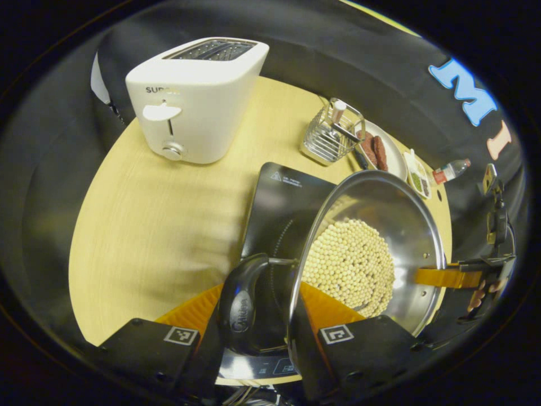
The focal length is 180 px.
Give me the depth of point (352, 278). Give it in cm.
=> 18.8
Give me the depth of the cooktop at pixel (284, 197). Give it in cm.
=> 21.9
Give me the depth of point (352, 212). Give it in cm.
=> 21.6
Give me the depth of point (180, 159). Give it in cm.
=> 21.0
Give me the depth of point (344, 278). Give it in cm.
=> 18.3
